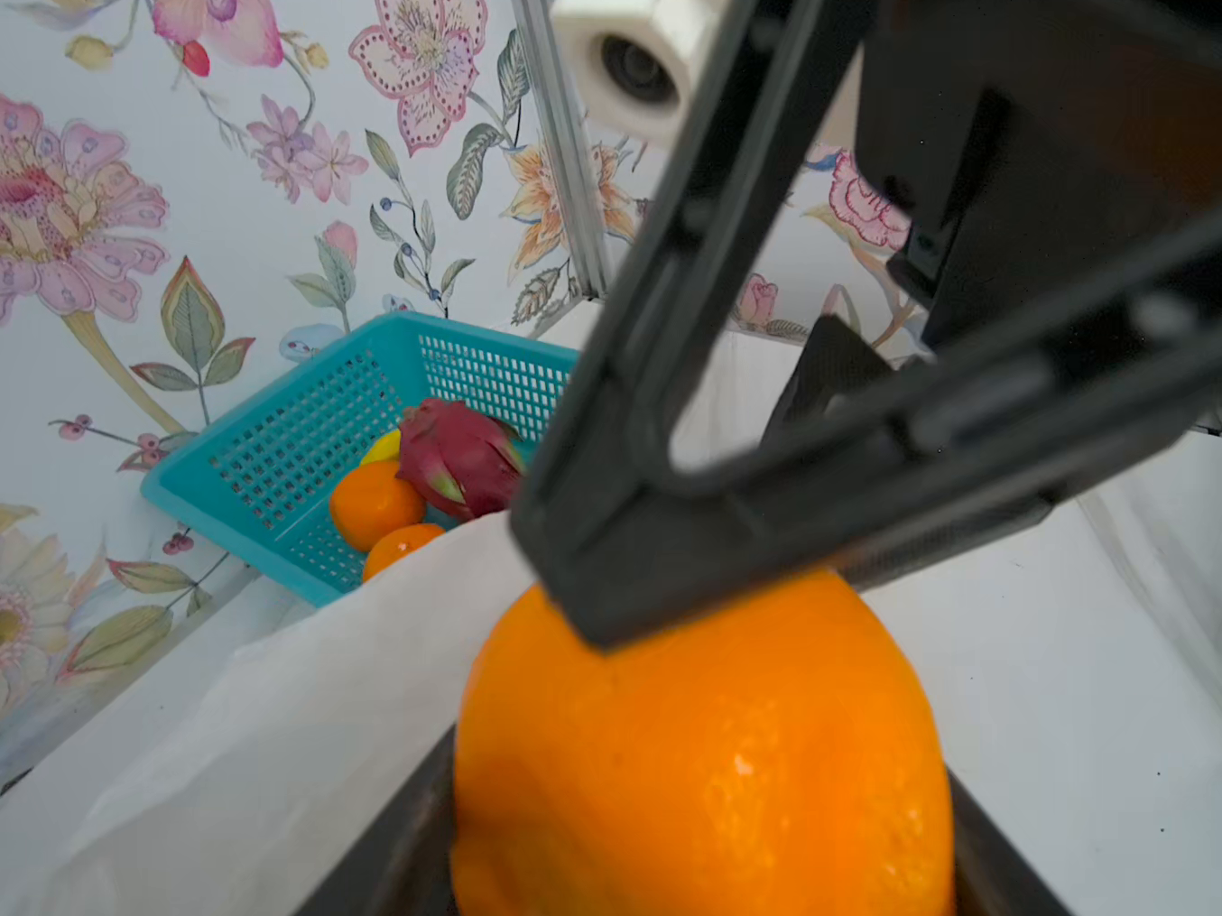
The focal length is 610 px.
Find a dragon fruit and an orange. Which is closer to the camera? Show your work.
Dragon fruit: pixel (459, 463), depth ≈ 48.2 cm
Orange: pixel (706, 791), depth ≈ 6.2 cm
Comparison: 6.2 < 48.2
Answer: orange
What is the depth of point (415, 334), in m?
0.621
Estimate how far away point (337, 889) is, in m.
0.063
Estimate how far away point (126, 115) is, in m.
0.436
